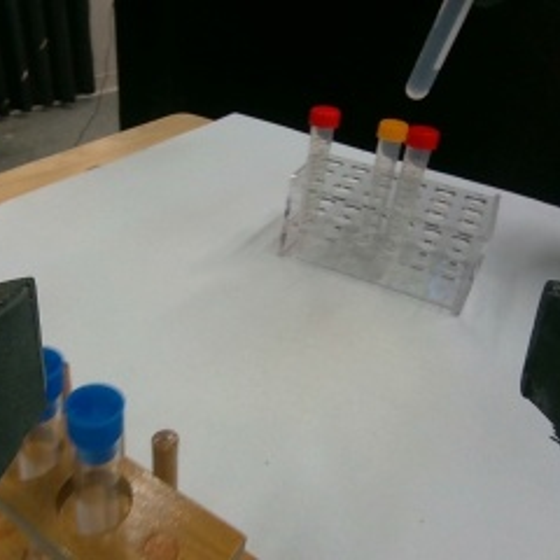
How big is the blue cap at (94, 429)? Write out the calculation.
Actual size ~ 2.2 cm
Endpoints: (94, 386), (94, 463)
Apparent size = 463 - 386 = 77 px
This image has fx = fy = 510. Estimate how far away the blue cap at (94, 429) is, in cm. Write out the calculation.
Distance from the camera = focal length * actual size / apparent size = 510 * 2.2 / 77 = 14.6 cm
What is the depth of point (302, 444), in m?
0.28
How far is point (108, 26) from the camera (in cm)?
264.6
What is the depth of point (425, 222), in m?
0.37
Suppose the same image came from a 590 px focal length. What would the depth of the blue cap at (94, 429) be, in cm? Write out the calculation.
Distance from the camera = focal length * actual size / apparent size = 590 * 2.2 / 77 = 16.9 cm
